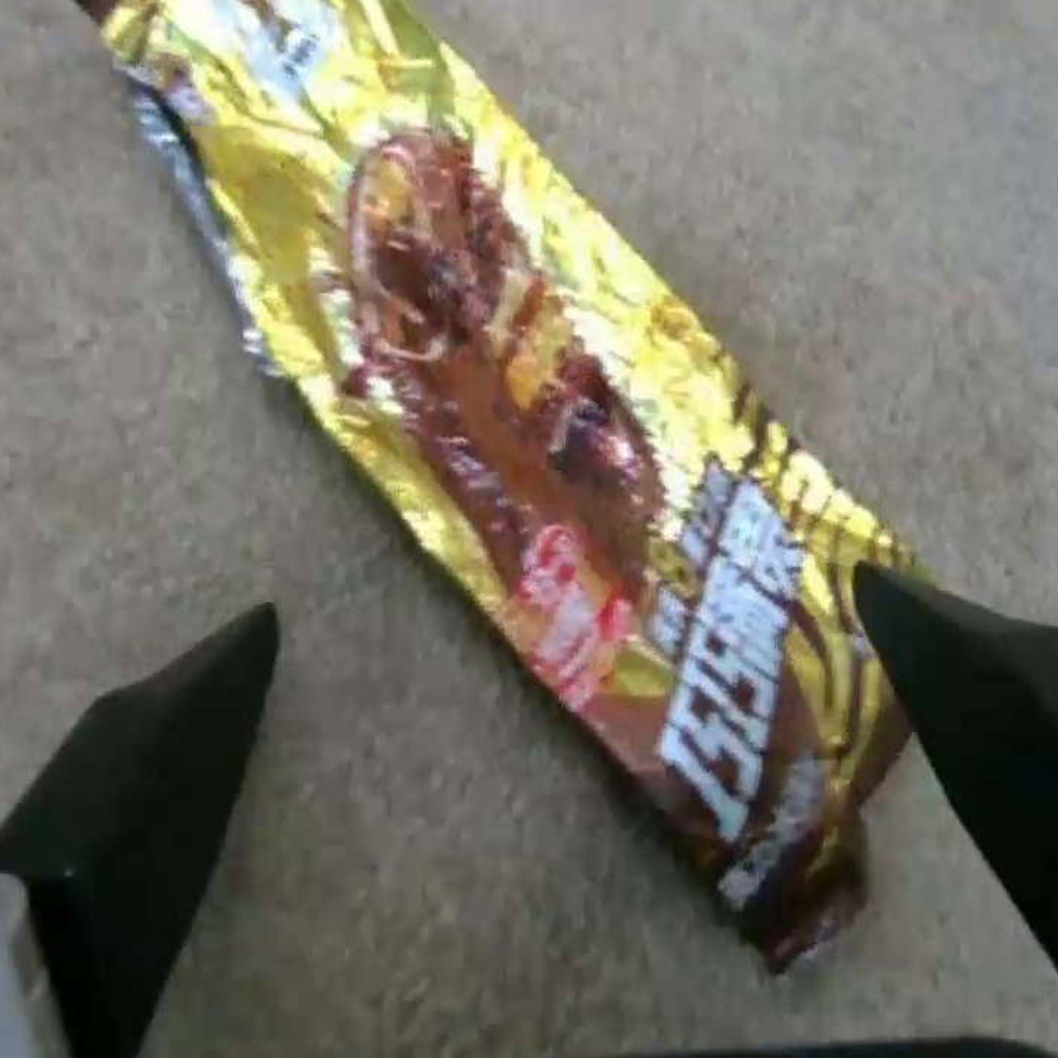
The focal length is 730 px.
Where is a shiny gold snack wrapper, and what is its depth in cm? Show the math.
Location: (546, 415)
Opposite edges: (402, 517), (669, 291)
Size in pixels = sqrt((669 - 402)^2 + (517 - 291)^2) = 350 px
Real size: about 6.9 cm
Distance from the camera = focal length * real size / size in pixels = 730 * 6.9 / 350 = 14.4 cm
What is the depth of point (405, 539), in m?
0.14
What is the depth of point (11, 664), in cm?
11.5
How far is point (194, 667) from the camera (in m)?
0.10
